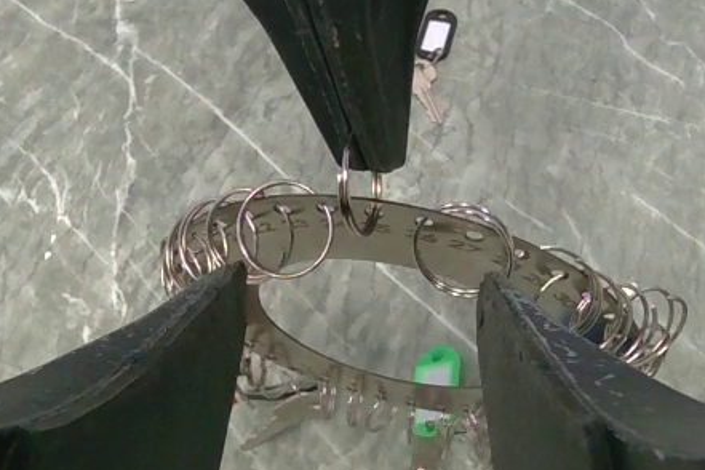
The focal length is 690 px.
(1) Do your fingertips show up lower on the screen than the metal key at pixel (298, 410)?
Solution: no
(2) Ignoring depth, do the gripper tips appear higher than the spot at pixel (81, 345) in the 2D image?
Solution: yes
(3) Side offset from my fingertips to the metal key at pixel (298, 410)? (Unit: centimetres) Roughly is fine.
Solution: left: 4 centimetres
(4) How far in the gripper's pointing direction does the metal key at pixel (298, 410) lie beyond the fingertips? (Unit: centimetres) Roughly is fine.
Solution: 4 centimetres
